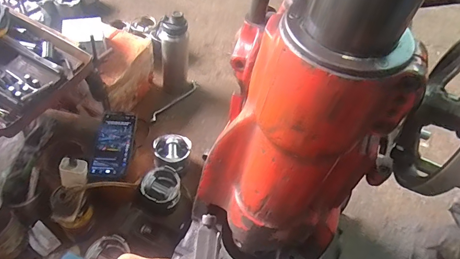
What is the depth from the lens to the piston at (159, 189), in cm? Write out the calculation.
Edges: (163, 166), (163, 212)
Physical size parallel to the image plane ≈ 11.1 cm
Size in pixels = 212 − 166 = 46 px
Focal length ≈ 350 px
Distance from the camera = focal length × physical size / size in pixels = 350 × 11.1 / 46 = 84.5 cm
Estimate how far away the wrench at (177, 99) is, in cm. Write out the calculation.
Edges: (150, 121), (196, 83)
Physical size parallel to the image plane ≈ 18.8 cm
Size in pixels = √((196 − 150)² + (121 − 83)²) = 60 px
Distance from the camera = focal length × physical size / size in pixels = 350 × 18.8 / 60 = 109.7 cm
